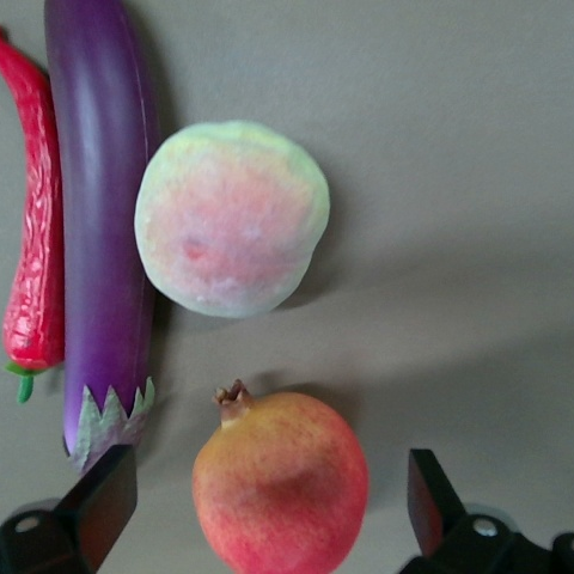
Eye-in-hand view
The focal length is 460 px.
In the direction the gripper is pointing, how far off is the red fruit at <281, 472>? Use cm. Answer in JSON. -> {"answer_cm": 1.0}
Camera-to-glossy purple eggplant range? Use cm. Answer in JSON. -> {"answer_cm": 18.2}
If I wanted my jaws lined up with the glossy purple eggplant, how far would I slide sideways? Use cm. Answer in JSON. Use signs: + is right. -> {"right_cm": -6.9}
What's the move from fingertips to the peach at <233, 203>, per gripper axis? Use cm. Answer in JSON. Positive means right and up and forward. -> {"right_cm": -1.3, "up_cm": 8.9, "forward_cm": 0.1}
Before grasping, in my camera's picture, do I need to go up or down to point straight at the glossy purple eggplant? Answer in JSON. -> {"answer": "up"}
